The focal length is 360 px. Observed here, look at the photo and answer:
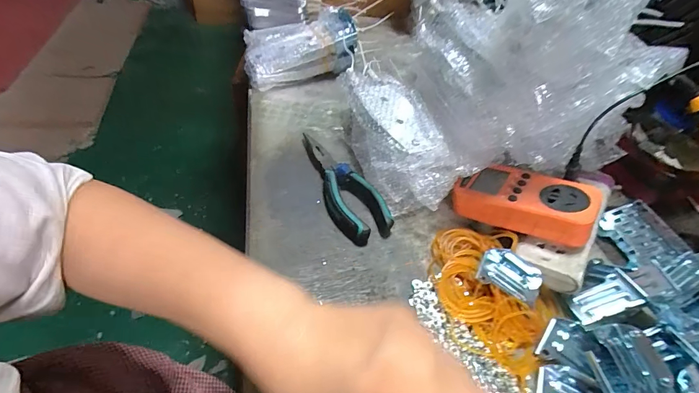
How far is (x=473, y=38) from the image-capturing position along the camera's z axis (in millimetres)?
354

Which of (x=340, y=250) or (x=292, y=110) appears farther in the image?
(x=292, y=110)

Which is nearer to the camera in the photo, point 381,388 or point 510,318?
point 381,388

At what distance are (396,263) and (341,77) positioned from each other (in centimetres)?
22.8

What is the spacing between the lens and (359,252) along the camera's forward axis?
349 millimetres

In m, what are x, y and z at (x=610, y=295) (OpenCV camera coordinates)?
(0.239, 0.091, 0.330)

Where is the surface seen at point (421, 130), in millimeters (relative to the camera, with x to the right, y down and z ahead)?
(76, -70, 384)

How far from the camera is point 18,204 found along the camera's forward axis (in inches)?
8.45

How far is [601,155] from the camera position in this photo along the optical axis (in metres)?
0.440

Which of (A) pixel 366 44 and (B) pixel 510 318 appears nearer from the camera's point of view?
(B) pixel 510 318

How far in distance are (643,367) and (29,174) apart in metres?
0.464

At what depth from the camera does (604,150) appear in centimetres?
43.8

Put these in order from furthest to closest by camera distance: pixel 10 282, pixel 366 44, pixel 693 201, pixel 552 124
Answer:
pixel 366 44 > pixel 693 201 > pixel 552 124 > pixel 10 282

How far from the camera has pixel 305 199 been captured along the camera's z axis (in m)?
0.378

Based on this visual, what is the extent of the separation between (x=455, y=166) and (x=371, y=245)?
0.112 meters

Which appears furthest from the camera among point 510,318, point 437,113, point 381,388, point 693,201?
point 693,201

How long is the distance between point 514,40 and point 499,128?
0.078 m

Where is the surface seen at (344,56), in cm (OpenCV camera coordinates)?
(-0.7, -20.2, 52.1)

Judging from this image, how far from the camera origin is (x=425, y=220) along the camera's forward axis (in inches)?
15.14

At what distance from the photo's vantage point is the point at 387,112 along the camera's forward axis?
399 millimetres

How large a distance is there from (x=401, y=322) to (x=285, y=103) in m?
0.368

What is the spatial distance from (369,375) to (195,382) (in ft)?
1.185

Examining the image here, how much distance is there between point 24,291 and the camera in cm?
23.6
